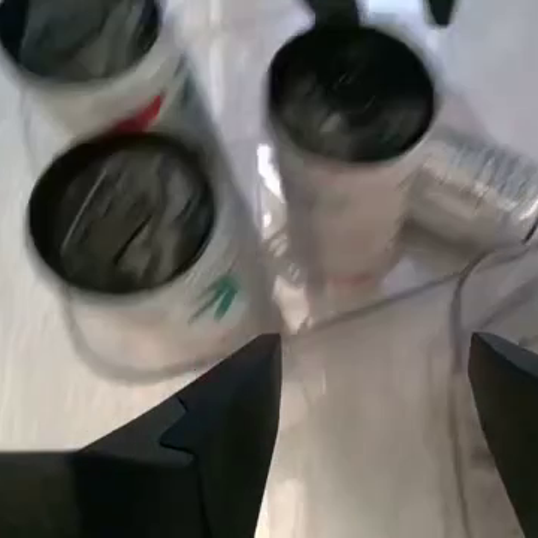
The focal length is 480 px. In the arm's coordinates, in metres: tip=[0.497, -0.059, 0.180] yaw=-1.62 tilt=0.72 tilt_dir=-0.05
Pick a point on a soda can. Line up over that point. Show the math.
Soda can: at (139, 247)
Where the gripper would land: (352, 414)
Error right in the picture ≈ -0.068 m
Error up in the picture ≈ 0.035 m
Picture right, in the arm's axes = (cos(yaw), sin(yaw)) = (cos(-1.62), sin(-1.62)) = (-0.049, -0.999)
Picture up, in the arm's axes = (-sin(yaw), cos(yaw)) = (0.999, -0.049)
Move = error right × picture right + error up × picture up = -0.068 × (-0.049, -0.999) + 0.035 × (0.999, -0.049) = (0.038, 0.066) m
Goal = tip + move = (0.497, -0.059) + (0.038, 0.066) = (0.535, 0.007) m
Distance to move = √(0.038² + 0.066²) = 0.076 m
Lined up to begin with (within 0.02 m)? 0.076 ≥ 0.02, so no
